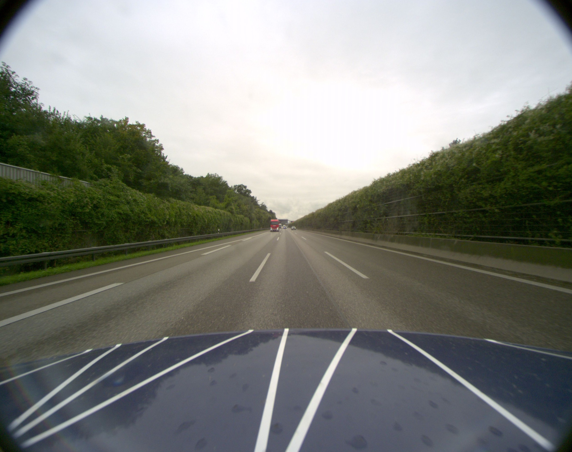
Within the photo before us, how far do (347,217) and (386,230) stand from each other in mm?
9564

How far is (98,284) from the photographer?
6.51 m

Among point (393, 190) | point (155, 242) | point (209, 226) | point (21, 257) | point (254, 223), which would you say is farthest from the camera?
point (254, 223)

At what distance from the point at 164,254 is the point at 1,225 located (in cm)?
683

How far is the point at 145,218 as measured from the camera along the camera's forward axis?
14914 mm

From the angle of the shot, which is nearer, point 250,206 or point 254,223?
point 250,206

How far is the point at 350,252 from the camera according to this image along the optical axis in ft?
38.8

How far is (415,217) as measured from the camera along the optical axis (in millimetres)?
11013

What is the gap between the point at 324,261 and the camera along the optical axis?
935 cm

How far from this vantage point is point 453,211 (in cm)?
854

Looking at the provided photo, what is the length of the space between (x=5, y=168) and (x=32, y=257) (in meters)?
3.79

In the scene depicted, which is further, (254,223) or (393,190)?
(254,223)

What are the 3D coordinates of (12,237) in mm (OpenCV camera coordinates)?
(-10451, 340, 7640)

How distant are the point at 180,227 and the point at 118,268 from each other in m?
11.6

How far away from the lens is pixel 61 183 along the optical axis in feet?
33.2

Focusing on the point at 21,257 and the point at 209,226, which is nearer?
the point at 21,257

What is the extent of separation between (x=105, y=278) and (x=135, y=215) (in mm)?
8040

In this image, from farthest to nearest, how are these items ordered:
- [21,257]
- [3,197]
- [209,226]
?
[209,226] → [21,257] → [3,197]

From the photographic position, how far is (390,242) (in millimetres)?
12434

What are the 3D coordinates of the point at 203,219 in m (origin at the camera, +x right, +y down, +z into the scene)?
(-10.69, -1.12, 25.67)

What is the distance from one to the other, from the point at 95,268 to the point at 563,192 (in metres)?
16.4

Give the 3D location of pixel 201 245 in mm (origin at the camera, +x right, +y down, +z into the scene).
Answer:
(-8346, 1670, 19485)

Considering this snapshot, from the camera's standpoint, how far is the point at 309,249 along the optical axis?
14.3m
